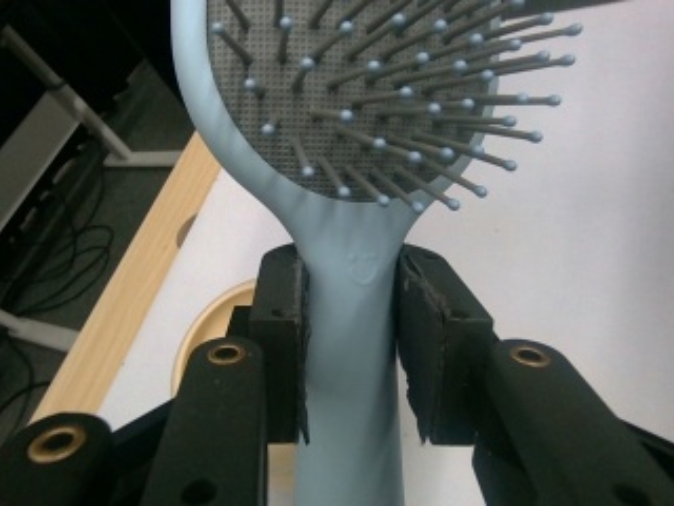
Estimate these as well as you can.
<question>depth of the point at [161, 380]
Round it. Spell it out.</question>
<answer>fourteen inches</answer>
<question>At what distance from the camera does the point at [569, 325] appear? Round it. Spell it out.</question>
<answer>eleven inches</answer>
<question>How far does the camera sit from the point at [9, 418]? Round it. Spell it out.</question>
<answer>fifty-one inches</answer>
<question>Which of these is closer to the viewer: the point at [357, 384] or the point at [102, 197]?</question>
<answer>the point at [357, 384]</answer>
